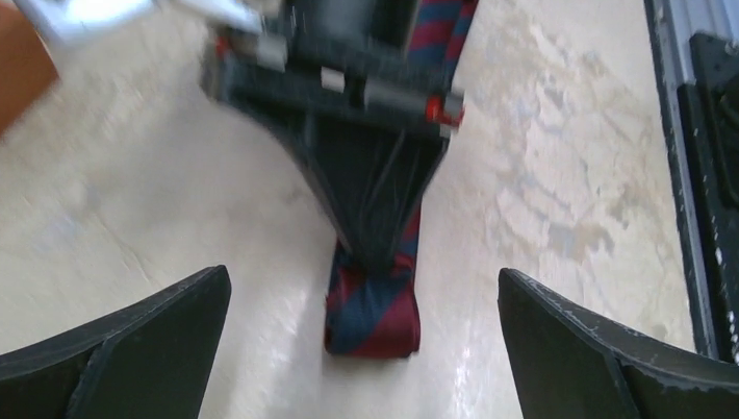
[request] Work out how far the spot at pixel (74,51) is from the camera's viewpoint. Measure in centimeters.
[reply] Around 28 cm
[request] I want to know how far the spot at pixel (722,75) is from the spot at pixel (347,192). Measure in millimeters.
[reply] Around 392 mm
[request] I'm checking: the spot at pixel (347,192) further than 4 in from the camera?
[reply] Yes
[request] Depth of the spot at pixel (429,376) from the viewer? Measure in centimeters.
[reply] Around 23 cm
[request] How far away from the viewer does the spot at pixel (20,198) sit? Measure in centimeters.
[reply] Around 23 cm
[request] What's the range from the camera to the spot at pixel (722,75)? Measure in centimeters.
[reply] Around 38 cm
